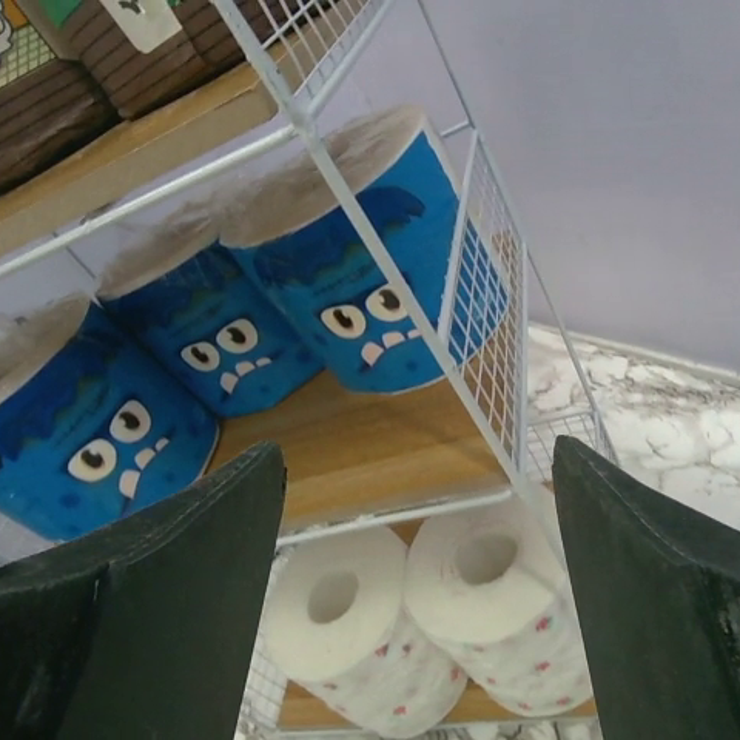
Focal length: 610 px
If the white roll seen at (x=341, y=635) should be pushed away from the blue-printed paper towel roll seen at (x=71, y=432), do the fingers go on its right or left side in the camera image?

Left

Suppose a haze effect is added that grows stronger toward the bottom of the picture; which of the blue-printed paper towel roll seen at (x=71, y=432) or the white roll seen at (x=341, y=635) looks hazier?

The white roll

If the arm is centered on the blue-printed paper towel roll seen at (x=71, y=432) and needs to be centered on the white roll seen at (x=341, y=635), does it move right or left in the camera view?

Right

